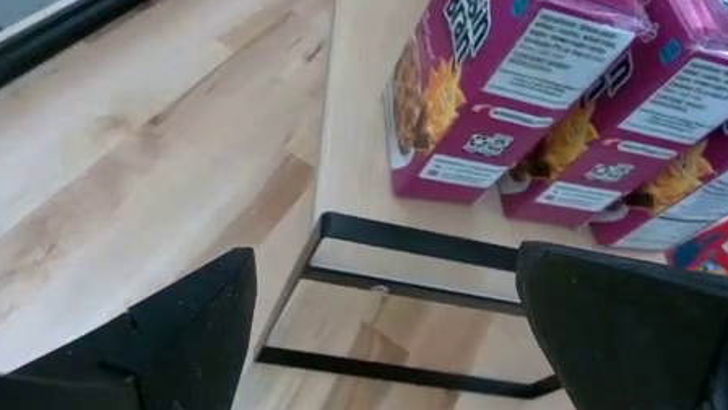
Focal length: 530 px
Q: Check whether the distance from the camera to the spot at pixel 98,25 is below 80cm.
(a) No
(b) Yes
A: b
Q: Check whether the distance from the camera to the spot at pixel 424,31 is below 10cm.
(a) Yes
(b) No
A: b
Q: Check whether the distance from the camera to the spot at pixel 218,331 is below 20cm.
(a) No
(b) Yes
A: b
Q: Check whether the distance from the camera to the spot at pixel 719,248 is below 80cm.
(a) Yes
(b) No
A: a
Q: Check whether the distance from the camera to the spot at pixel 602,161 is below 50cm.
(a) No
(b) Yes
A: b
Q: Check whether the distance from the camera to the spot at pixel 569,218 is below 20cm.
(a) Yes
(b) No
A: b
